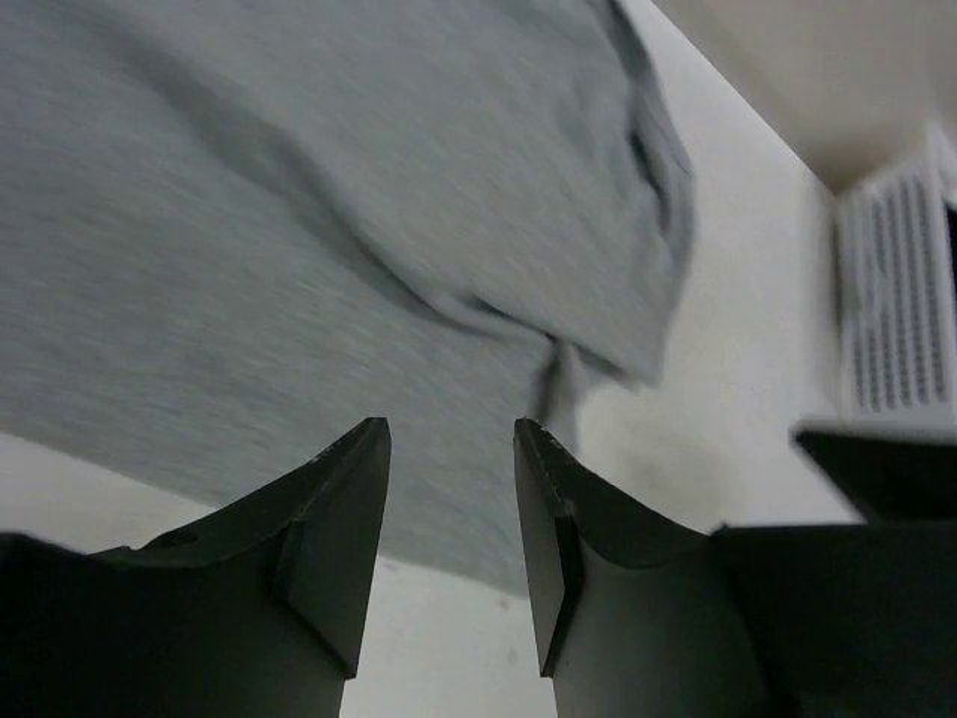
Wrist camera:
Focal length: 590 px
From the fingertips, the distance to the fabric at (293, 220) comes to 16.0 centimeters.
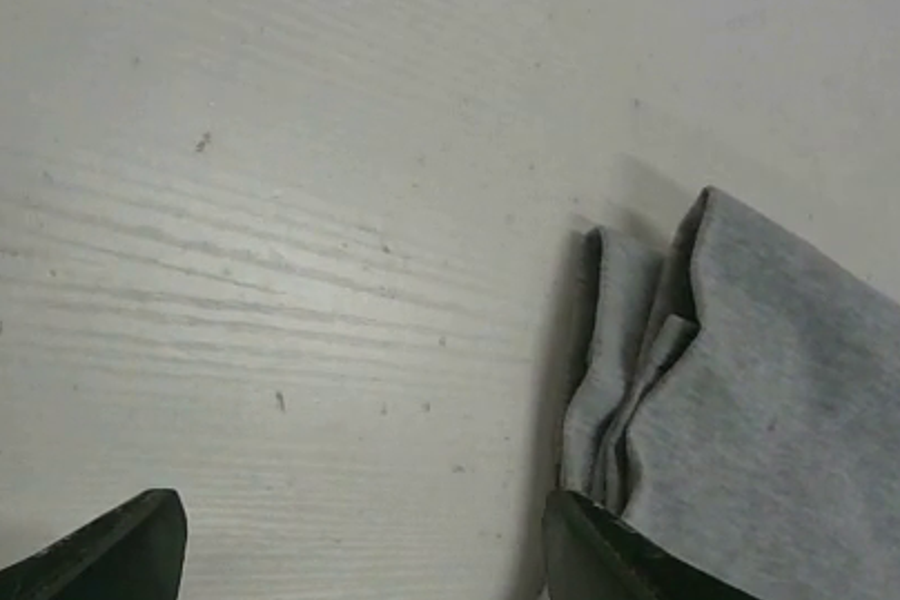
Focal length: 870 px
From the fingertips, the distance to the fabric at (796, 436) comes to 20.1 centimeters.
